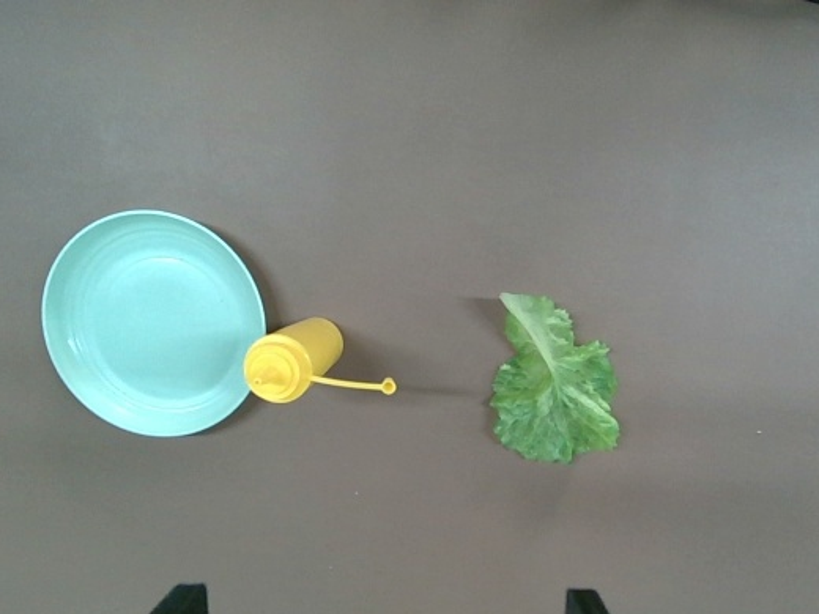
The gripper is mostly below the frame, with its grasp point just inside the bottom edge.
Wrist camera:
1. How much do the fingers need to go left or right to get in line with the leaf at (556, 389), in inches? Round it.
5 right
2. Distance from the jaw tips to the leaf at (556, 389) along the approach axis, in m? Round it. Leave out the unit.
0.38
